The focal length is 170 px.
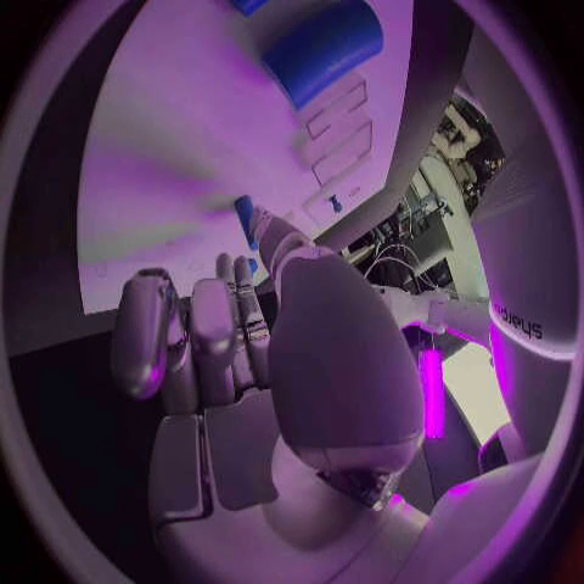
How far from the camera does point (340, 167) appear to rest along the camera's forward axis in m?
0.154

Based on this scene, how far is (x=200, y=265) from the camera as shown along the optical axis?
20.7 centimetres

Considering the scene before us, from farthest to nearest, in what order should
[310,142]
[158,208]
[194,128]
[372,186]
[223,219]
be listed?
[372,186], [223,219], [310,142], [158,208], [194,128]

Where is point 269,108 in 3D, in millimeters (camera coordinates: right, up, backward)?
(-13, 98, -85)

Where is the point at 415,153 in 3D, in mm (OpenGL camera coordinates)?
(255, 221, -226)

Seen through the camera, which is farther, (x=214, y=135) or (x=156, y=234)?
(x=156, y=234)

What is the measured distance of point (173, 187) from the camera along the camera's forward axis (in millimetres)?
90

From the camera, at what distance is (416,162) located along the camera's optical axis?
10.27 inches

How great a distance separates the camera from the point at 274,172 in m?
0.140

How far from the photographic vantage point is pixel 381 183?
0.278 metres

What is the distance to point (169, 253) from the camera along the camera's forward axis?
144 millimetres

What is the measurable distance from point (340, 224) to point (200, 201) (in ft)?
1.078

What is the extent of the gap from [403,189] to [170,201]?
1.778ft

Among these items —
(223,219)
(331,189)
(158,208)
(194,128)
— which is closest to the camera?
(194,128)

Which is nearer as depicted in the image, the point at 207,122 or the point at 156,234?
the point at 207,122

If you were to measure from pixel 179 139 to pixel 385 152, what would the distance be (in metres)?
0.258

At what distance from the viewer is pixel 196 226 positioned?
0.449 feet

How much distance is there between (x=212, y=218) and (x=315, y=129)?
0.111 m

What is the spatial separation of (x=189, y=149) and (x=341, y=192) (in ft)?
0.704

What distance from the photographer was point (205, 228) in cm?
14.6

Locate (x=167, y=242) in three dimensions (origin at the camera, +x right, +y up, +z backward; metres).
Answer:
(-0.113, 0.036, -0.127)

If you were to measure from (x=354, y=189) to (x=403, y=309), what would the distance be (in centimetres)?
32.2

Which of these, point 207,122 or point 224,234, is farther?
point 224,234
